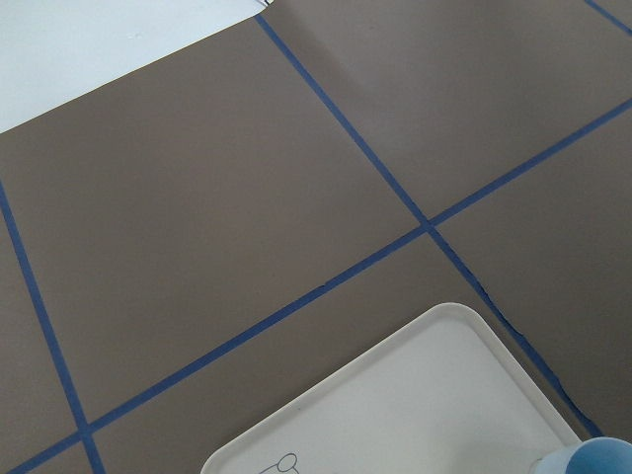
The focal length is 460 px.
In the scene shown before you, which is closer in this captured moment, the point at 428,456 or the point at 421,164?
the point at 428,456

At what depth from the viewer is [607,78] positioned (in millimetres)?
573

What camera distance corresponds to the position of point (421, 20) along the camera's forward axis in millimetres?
631

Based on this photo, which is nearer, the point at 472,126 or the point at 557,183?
the point at 557,183

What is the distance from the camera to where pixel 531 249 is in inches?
19.07

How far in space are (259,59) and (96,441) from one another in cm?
48.6

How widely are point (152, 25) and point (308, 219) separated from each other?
1.751 ft

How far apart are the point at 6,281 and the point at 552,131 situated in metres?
0.64

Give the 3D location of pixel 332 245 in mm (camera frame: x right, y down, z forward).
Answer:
(17, 6, 498)

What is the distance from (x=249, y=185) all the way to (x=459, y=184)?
24.1cm

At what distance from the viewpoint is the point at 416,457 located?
40.7 centimetres

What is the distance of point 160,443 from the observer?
1.391 feet

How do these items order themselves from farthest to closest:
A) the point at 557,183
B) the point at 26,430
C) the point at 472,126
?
the point at 472,126 → the point at 557,183 → the point at 26,430

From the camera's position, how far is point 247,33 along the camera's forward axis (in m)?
0.64

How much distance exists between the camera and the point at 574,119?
55.0 cm

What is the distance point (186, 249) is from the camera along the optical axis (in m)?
0.51

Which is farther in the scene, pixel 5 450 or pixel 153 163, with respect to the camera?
pixel 153 163

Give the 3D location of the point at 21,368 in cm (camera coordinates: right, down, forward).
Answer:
(-29.7, 13.0, 45.9)

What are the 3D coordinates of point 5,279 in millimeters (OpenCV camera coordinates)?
(-340, 44, 501)

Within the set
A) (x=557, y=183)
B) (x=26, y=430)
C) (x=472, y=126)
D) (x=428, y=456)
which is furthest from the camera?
(x=472, y=126)

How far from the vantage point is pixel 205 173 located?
54.5 centimetres

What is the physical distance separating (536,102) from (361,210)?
0.864 ft

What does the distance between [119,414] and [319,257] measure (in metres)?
0.25
